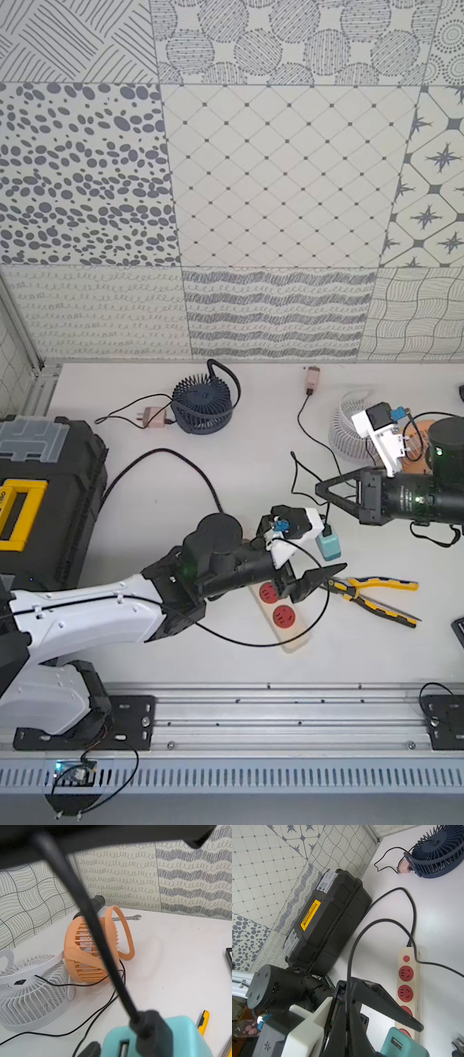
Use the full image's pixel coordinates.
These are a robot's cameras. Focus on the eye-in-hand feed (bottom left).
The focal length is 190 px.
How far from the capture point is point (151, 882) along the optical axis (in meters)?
0.660

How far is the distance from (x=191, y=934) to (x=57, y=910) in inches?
19.81

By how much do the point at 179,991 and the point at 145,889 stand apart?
423 millimetres

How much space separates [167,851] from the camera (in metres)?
0.575

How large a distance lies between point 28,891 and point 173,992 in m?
0.548

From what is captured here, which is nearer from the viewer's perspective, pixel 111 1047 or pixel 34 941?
pixel 111 1047

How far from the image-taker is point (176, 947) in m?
0.483

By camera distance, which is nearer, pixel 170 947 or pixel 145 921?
pixel 170 947

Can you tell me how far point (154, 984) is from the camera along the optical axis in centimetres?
40.1

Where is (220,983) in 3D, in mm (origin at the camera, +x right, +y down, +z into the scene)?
(214, 83, 352)

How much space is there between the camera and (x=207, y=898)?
56.9 centimetres

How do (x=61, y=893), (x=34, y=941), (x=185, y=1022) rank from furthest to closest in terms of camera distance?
(x=61, y=893) → (x=34, y=941) → (x=185, y=1022)

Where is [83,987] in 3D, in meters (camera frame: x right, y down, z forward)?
(-0.062, 0.093, 0.449)

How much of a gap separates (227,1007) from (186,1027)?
0.299 m

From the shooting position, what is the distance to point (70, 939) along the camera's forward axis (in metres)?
0.385

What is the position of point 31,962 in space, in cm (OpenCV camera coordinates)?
(-15.5, 4.0, 44.3)

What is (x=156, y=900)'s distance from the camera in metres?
0.685

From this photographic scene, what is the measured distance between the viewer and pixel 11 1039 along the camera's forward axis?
390 mm

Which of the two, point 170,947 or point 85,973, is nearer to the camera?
point 85,973

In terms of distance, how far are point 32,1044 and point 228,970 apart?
38.6 cm

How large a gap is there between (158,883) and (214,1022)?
477 mm

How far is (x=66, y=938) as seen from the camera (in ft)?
1.267

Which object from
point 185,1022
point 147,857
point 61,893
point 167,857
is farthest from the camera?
point 61,893
